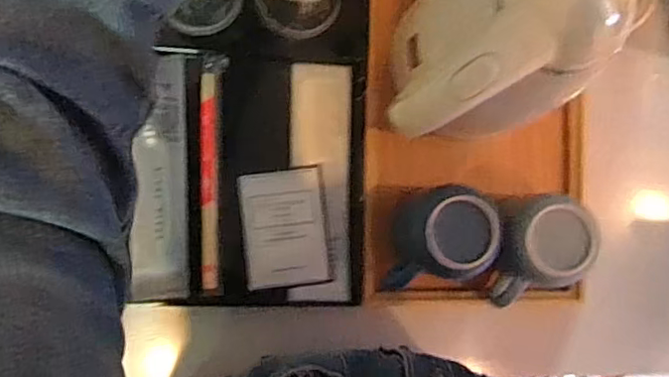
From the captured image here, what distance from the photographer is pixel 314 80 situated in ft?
1.727

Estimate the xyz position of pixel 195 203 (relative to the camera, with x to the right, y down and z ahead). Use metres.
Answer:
(-0.124, 0.014, 0.515)

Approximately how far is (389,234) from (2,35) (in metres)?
0.404

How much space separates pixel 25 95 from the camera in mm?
165

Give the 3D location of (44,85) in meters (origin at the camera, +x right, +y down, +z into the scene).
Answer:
(-0.086, -0.031, 0.172)

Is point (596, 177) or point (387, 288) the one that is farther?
point (596, 177)

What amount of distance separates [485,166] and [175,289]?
31.6 cm

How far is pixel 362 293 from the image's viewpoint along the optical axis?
0.523m

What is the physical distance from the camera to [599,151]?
2.016 ft

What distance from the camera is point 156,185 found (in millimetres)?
506

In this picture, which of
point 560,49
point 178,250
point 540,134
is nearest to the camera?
point 560,49

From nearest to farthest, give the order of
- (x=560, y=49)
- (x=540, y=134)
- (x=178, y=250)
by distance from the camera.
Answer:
(x=560, y=49)
(x=178, y=250)
(x=540, y=134)

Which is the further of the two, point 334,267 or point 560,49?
point 334,267

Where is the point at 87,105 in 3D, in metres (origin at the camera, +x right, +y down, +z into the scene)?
(-0.082, -0.028, 0.193)

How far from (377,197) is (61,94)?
373 millimetres

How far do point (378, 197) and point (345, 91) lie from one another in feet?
0.334

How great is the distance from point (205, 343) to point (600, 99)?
466mm

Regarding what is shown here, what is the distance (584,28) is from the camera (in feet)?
1.195

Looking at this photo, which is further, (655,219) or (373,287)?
(655,219)

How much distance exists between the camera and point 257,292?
51.5 centimetres

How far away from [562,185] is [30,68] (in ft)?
1.660

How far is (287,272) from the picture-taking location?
518 mm

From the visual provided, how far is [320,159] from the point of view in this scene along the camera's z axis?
0.523 metres
